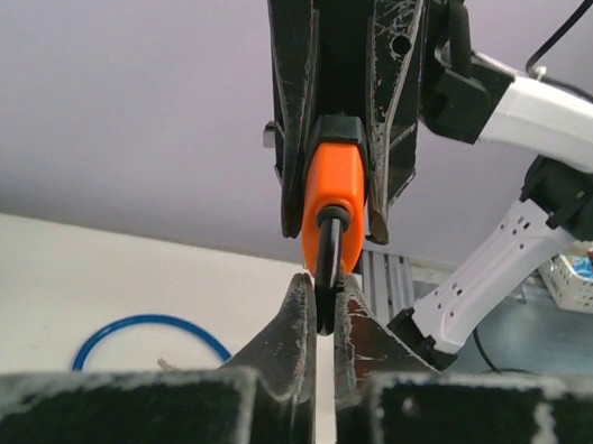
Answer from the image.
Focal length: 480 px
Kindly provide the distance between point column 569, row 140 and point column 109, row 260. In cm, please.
about 68.4 cm

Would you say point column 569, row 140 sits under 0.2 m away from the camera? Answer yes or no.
no

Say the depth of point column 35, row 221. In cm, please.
about 85.4 cm

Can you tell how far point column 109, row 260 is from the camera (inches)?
about 31.6 in

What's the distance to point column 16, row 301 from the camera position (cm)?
about 71.3 cm

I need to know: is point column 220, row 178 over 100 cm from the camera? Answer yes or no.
no

